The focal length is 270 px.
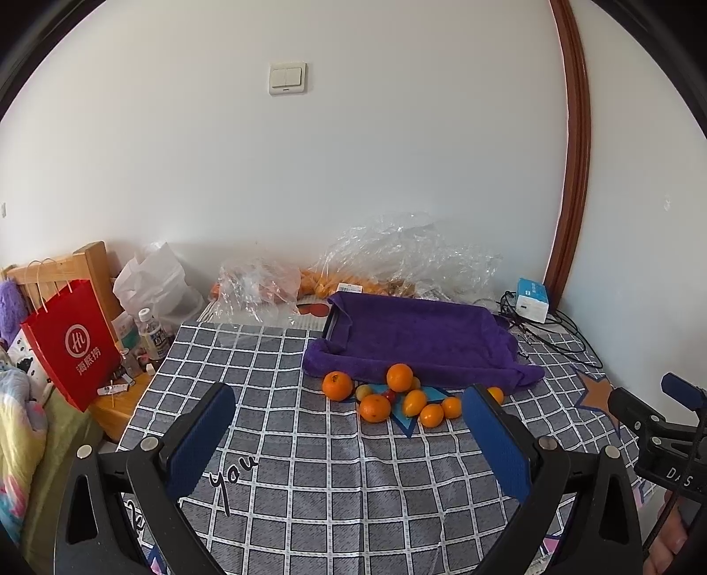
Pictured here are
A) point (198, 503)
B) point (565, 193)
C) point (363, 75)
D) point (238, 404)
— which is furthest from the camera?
point (565, 193)

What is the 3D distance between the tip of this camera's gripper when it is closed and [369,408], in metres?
0.22

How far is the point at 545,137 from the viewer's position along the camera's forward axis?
496 mm

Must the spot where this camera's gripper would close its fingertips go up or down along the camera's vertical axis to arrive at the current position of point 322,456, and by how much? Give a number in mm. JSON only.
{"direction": "down", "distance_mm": 142}

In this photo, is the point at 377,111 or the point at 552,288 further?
the point at 552,288

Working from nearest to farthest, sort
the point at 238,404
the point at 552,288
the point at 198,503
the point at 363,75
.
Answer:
1. the point at 198,503
2. the point at 238,404
3. the point at 363,75
4. the point at 552,288

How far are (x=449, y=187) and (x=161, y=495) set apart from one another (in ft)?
2.33

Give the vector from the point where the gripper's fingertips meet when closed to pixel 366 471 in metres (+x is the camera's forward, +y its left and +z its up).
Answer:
(0.139, -0.019, -0.152)

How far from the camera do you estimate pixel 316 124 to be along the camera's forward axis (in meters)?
0.52

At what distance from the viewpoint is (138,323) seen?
0.47 m

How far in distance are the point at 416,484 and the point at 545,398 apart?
0.904 ft

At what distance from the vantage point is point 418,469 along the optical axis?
10.83 inches

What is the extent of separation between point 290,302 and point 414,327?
0.802ft

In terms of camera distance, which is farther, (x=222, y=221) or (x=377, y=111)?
(x=222, y=221)

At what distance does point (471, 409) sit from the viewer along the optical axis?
9.9cm

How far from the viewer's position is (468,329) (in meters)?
0.53

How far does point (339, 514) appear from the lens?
22.4cm

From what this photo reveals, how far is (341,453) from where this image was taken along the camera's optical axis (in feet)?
0.97

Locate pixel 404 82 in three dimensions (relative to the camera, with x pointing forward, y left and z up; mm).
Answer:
(462, -127, 520)

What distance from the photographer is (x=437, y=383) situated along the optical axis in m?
0.39

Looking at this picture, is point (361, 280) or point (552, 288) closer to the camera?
point (361, 280)

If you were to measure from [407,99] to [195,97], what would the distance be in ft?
1.74

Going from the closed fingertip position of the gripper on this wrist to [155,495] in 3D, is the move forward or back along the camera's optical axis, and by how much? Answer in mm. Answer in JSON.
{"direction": "back", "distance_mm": 90}

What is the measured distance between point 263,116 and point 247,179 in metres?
0.16

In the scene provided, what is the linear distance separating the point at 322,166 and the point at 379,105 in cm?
20.3

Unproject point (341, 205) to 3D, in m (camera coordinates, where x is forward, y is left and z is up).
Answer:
(0.616, 0.020, 0.241)

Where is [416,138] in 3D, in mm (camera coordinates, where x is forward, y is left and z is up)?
(535, -157, 394)
